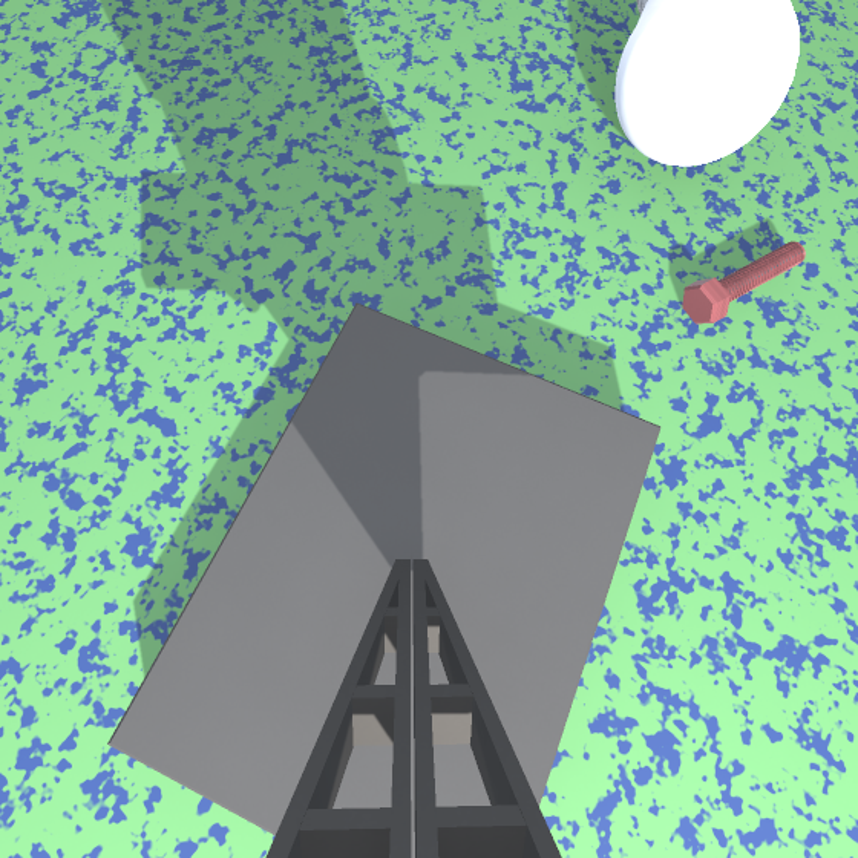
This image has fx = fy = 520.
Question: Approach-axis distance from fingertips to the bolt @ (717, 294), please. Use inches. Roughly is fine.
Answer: I'd say 2 inches.

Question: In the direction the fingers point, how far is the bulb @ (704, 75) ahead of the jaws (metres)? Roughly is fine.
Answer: I'd say 0.07 metres.

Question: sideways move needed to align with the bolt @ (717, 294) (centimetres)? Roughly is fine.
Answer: 9 centimetres right, roughly.

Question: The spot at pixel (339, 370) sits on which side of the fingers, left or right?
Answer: It's left for the spot at pixel (339, 370).

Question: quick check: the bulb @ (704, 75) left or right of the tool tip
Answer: Right, no doubt.

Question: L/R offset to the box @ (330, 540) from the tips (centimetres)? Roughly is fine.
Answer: Probably 2 centimetres left.

